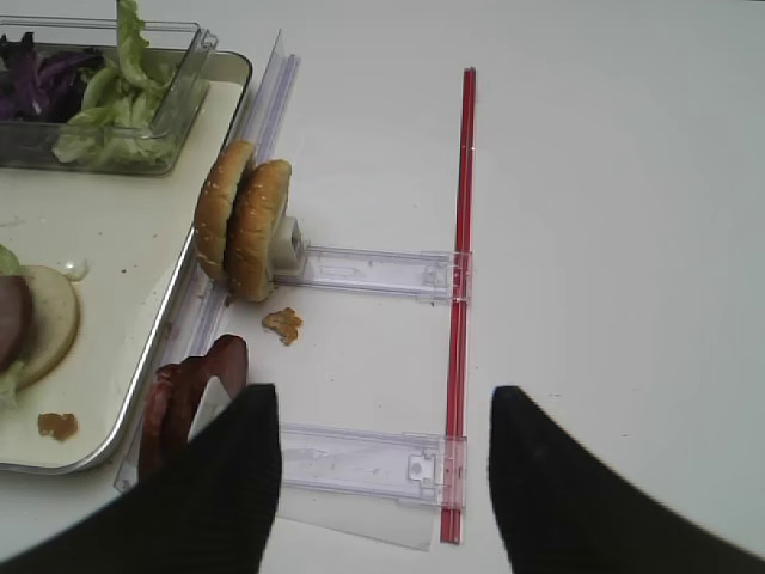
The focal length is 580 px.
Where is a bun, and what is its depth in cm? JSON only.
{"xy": [232, 166], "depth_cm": 33.0}
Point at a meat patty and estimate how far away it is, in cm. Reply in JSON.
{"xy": [17, 305], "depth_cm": 34.2}
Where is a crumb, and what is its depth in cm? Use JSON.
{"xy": [282, 322], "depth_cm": 38.0}
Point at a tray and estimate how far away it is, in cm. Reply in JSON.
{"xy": [123, 224], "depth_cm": 42.8}
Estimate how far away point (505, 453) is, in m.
0.105
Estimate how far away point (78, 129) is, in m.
0.425
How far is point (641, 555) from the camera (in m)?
0.064
